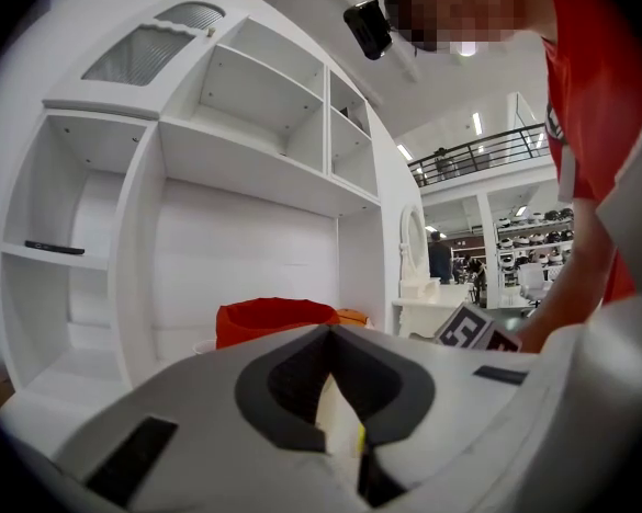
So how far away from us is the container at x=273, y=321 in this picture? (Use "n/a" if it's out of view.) 0.301 m
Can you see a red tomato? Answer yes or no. no
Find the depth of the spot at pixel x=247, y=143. 0.263 m
